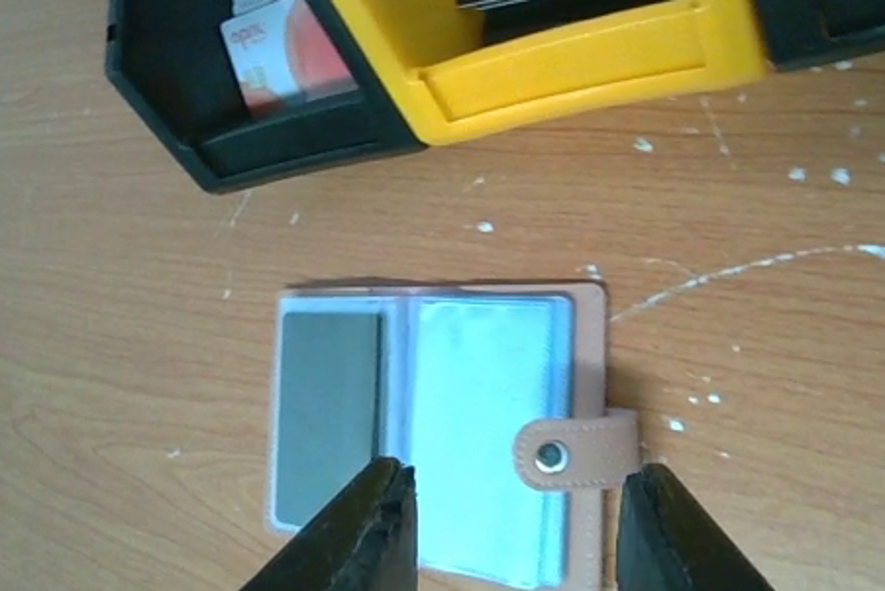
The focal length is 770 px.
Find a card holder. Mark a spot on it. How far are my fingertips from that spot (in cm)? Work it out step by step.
Where the fingertips would meet: pixel (525, 493), depth ~ 9.6 cm
Card holder: pixel (471, 383), depth ~ 27.4 cm
Ahead = object depth - fingertip depth = 27.4 - 9.6 = 17.8 cm
Right of the fingertips ~ -1.6 cm
Down from the fingertips ~ 2.1 cm
Distance = sqrt(ahead**2 + right**2 + down**2) = sqrt(17.8**2 + (-1.6)**2 + 2.1**2) = 18.0 cm
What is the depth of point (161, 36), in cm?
31.2
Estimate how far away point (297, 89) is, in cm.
32.6
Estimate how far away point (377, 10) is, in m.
0.243
